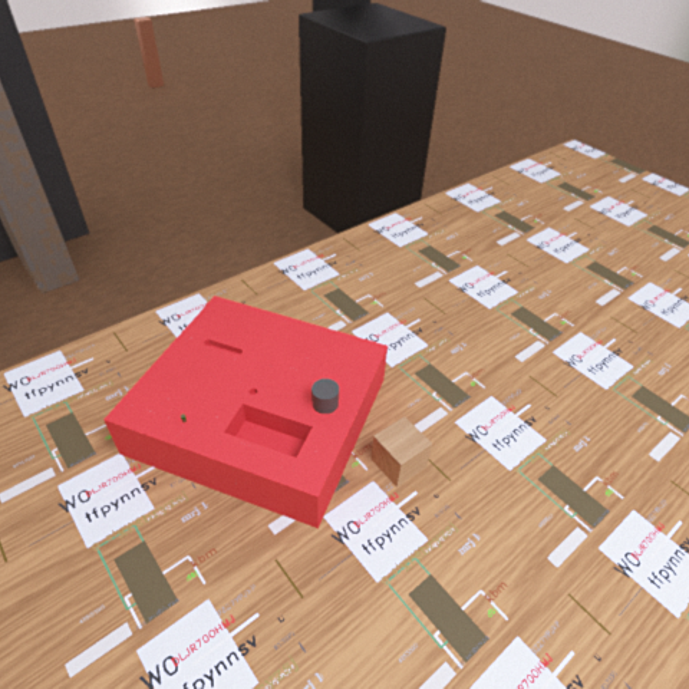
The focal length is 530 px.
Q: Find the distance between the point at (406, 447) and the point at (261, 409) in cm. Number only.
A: 13.7
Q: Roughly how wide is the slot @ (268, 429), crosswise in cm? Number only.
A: 3.5
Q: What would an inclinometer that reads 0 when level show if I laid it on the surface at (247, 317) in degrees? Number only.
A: 0
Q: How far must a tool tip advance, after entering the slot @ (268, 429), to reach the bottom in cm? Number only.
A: 2.6
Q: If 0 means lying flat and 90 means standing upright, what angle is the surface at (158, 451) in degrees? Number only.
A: 90
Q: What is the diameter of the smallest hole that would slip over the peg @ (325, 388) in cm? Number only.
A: 2.5
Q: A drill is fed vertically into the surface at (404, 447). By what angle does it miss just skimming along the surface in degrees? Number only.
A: 90
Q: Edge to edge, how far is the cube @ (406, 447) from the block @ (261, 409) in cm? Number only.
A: 2.0
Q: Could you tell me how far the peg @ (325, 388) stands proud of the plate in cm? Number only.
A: 2.1
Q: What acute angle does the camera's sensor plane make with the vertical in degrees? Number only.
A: 45
